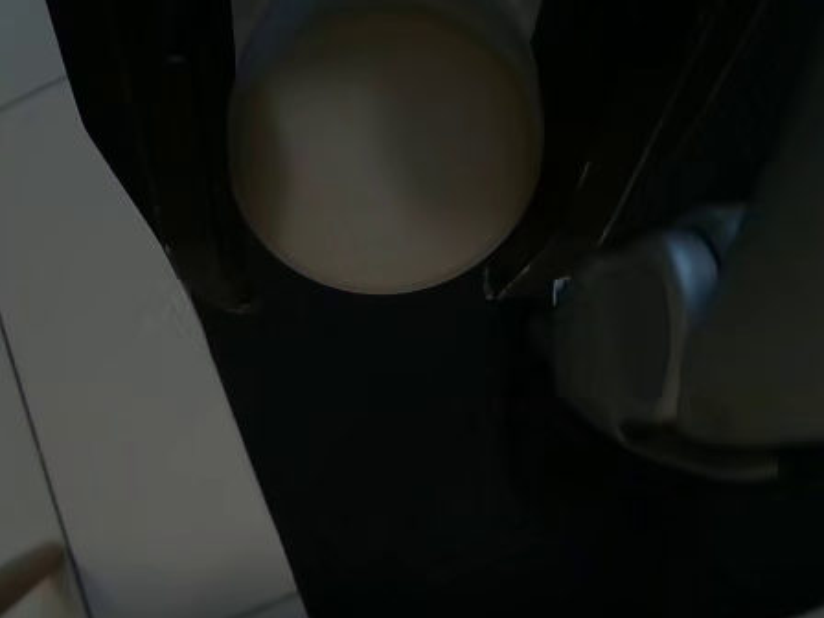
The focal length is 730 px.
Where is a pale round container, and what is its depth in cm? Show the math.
Location: (385, 124)
Endpoints: (230, 117), (539, 117)
Apparent size = 539 − 230 = 309 px
Actual size ≈ 3.2 cm
Depth = focal length × actual size / apparent size = 730 × 3.2 / 309 = 7.6 cm
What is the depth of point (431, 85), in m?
0.072
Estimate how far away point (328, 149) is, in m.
0.077
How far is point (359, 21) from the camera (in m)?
0.069
